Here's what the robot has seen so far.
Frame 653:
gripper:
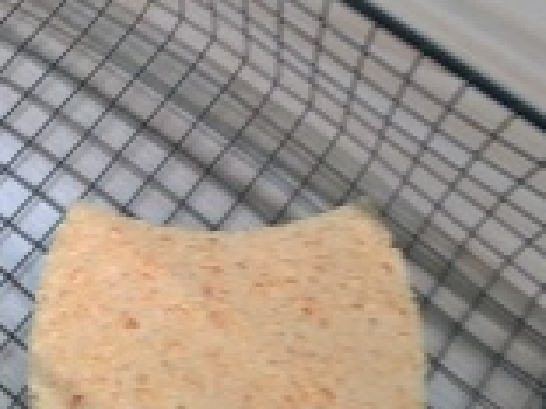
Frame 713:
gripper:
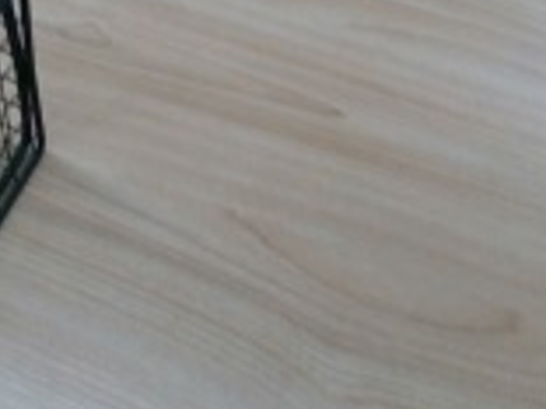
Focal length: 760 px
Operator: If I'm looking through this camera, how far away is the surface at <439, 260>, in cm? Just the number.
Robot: 25.6
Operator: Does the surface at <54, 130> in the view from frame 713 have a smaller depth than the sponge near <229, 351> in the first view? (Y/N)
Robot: N
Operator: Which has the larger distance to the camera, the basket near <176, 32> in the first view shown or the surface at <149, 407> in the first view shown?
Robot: basket near <176, 32> in the first view shown
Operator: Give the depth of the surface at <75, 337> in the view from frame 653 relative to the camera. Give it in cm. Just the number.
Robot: 18.8
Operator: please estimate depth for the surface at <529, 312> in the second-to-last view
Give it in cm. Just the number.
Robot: 23.5
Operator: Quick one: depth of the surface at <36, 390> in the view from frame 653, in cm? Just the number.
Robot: 18.1
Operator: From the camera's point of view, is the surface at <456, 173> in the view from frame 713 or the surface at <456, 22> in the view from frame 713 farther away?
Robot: surface at <456, 22> in the view from frame 713
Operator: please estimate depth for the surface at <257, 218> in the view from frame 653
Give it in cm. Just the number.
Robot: 23.7
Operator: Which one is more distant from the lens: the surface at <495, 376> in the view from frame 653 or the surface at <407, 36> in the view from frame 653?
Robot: surface at <495, 376> in the view from frame 653
